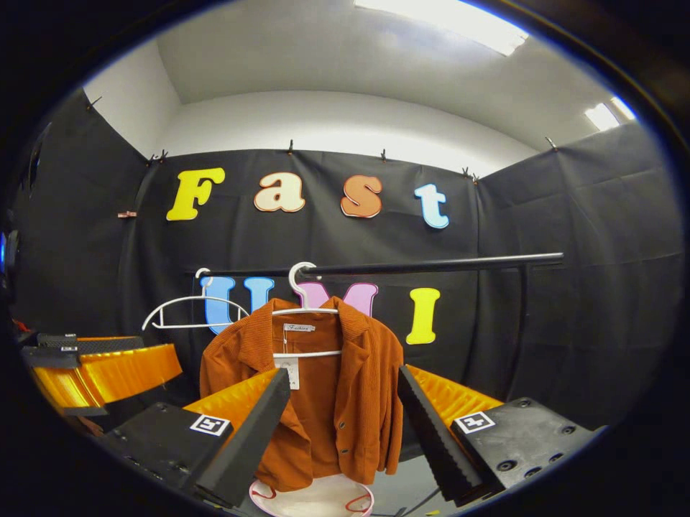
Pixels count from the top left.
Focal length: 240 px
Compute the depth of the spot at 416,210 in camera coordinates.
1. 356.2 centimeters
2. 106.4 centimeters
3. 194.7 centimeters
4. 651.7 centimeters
2
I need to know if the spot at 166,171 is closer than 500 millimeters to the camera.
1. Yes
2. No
2
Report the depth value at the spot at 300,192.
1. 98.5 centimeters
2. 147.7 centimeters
1
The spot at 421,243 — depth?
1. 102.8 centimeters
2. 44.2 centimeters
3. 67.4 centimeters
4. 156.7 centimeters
1
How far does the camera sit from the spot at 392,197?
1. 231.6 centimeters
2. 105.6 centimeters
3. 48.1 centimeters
2
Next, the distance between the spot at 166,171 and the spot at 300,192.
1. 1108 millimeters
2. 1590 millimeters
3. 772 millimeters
3
